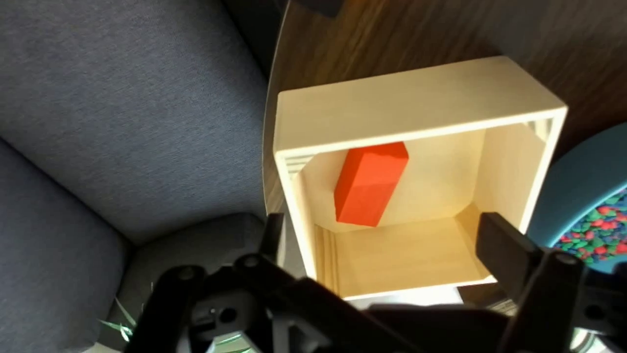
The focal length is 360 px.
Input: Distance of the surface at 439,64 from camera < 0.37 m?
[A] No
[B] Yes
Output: [B]
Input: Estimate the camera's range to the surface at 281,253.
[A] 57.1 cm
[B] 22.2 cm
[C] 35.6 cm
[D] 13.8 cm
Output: [D]
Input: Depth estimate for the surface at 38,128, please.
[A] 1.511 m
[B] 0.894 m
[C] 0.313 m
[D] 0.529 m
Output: [B]
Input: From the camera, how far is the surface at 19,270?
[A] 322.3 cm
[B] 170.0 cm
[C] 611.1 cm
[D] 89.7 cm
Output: [D]
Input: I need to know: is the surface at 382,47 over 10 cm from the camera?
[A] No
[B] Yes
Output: [B]
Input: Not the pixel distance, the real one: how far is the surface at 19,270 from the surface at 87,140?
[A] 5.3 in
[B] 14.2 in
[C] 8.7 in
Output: [B]
